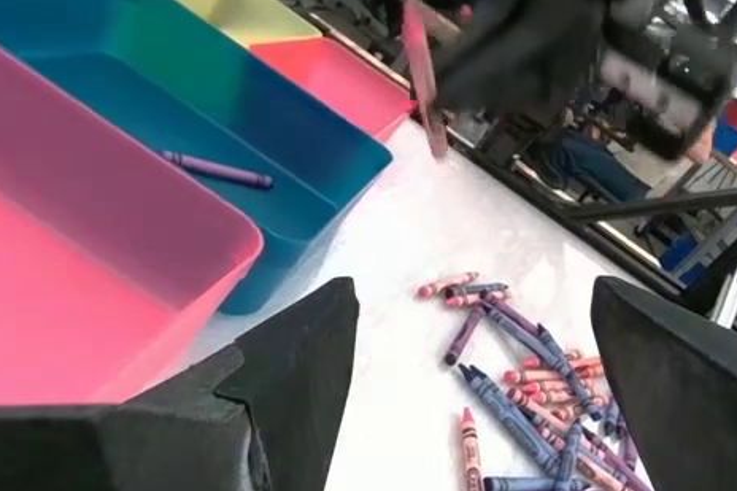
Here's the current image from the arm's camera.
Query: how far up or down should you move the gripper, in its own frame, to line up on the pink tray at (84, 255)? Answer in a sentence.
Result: The gripper's vertical error to the pink tray at (84, 255), expressed in its own frame, is 5 centimetres down.
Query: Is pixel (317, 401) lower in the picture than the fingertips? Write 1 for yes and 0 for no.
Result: 1.
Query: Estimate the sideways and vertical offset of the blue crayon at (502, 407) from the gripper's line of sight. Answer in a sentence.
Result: Move 4 centimetres to the right and 19 centimetres down.
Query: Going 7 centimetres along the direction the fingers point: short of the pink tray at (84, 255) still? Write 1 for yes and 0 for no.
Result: 1
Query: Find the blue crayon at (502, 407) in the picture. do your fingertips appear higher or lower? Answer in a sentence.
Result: The fingertips are higher in the picture.
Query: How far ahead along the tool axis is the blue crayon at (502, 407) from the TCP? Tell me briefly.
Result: Roughly 19 centimetres.
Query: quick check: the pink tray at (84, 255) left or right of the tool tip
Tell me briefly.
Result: Hmm, left.
